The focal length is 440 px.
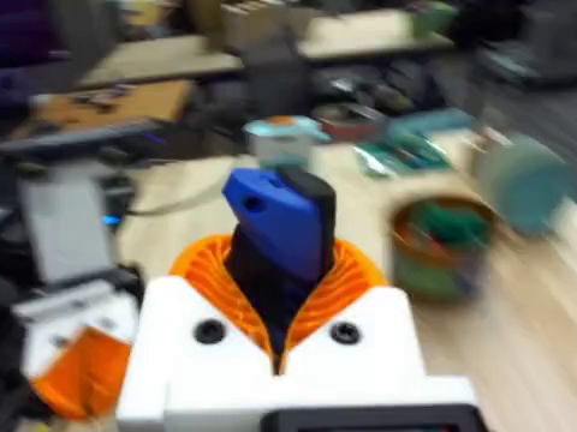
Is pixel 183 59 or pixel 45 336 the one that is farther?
pixel 183 59

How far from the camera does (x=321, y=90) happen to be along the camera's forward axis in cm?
273.0

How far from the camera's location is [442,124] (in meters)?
1.23

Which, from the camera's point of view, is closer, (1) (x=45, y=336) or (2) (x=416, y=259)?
(1) (x=45, y=336)

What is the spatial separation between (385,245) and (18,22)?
1.77 metres

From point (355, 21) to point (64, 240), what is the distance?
269.8cm

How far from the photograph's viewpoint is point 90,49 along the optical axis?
2.95m

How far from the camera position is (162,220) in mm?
803

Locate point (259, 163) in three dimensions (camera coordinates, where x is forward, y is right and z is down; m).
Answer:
(0.913, -0.062, -0.109)

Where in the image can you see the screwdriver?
(283, 228)

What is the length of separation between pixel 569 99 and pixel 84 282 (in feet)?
12.56

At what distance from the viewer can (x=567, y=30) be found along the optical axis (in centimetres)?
351.4

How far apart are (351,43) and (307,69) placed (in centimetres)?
30.2

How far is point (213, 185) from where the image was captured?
2.947 feet

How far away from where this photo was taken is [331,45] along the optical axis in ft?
7.44

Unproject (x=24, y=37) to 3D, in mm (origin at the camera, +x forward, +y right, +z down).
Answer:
(1703, -1062, -720)

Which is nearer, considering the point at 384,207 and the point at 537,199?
the point at 537,199

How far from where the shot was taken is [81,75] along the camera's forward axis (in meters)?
2.99
